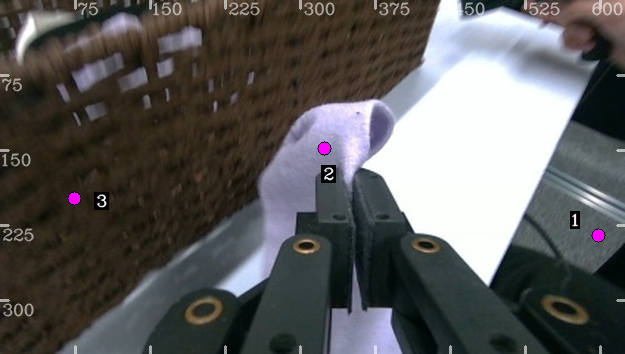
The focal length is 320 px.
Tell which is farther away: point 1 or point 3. point 1
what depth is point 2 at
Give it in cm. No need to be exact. 12
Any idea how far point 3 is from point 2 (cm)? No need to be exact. 9
